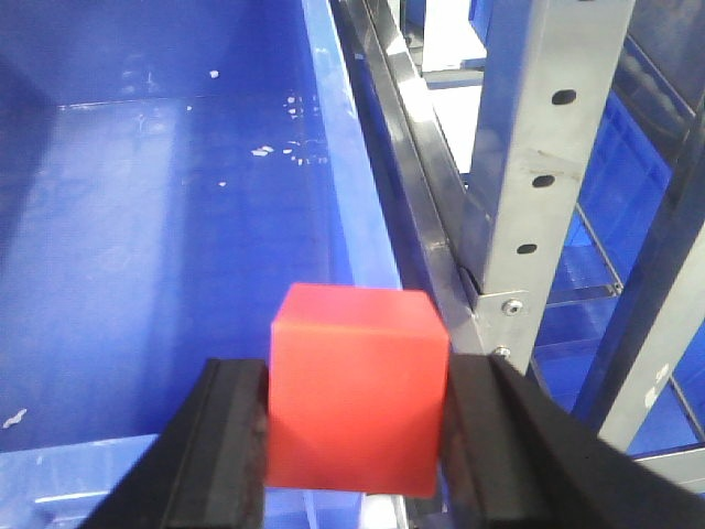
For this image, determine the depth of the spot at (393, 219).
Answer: roughly 485 mm
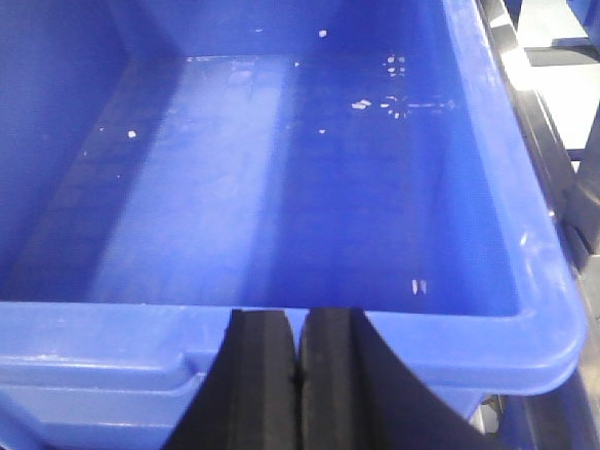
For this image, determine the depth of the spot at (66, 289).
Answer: roughly 386 mm
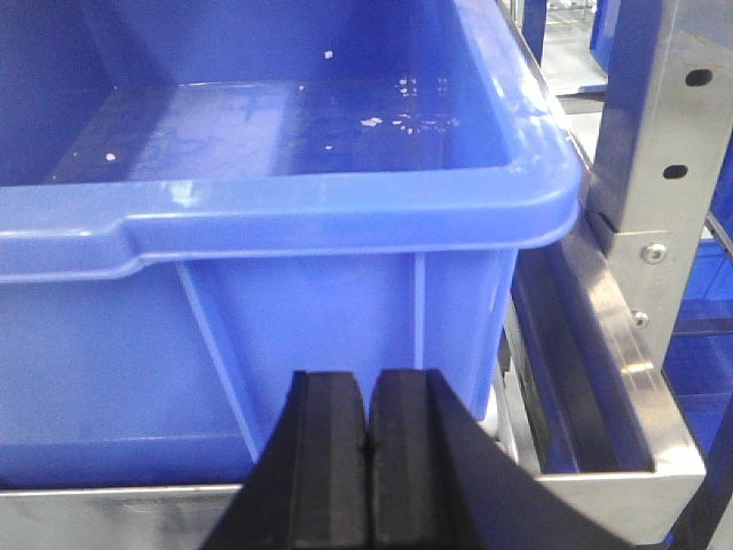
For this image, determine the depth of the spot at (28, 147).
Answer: roughly 454 mm
